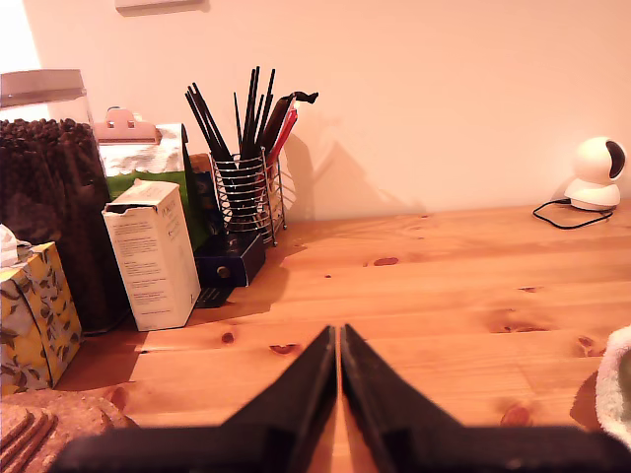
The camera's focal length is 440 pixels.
Measured from the camera, the surface at column 320, row 40 is 663 mm away.
From the viewpoint of this photo, the surface at column 470, row 187 is 753 mm away.
The surface at column 596, row 371 lies at roughly 374 mm from the camera.
In camera coordinates, the surface at column 63, row 116 has a depth of 401 mm.
The surface at column 596, row 371 lies at a distance from the surface at column 320, row 40 of about 553 mm.
